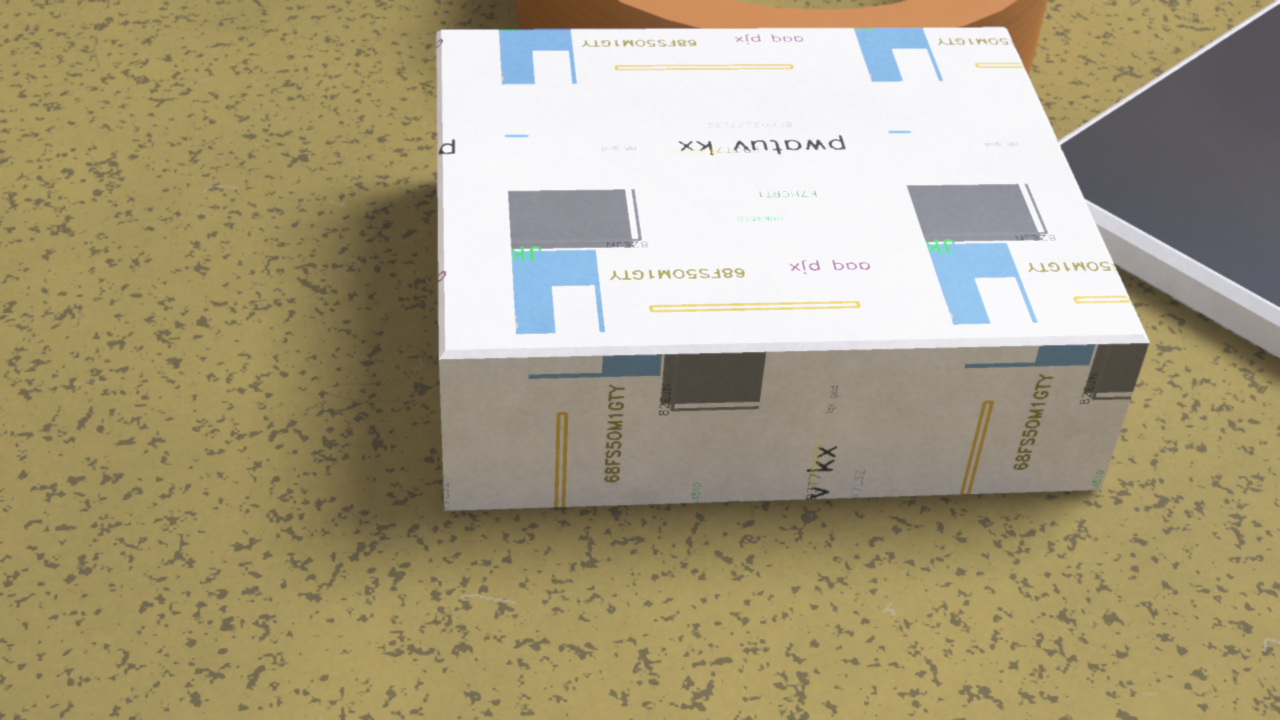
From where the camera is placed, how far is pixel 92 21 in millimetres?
314

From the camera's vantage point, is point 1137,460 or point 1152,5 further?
point 1152,5

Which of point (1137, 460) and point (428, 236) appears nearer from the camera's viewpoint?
point (1137, 460)

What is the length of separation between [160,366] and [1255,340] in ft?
0.527

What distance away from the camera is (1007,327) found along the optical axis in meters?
0.219

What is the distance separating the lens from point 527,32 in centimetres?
26.5

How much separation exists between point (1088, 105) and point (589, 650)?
0.497 feet

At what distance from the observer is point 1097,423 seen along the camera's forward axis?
0.751 feet

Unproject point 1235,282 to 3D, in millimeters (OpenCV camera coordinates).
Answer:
(89, -12, 261)

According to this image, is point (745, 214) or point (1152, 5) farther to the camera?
point (1152, 5)

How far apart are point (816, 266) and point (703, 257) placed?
1.5 cm

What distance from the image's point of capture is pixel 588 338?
0.214m

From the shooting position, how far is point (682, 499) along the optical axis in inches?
9.12

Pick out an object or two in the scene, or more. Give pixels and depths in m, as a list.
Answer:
- box (765,271): 0.225 m

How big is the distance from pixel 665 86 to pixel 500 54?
2.5 cm

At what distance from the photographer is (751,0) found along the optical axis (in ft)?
1.084

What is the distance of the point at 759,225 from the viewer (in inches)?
9.15

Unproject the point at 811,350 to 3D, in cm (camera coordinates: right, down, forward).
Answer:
(2.1, -0.1, 21.6)
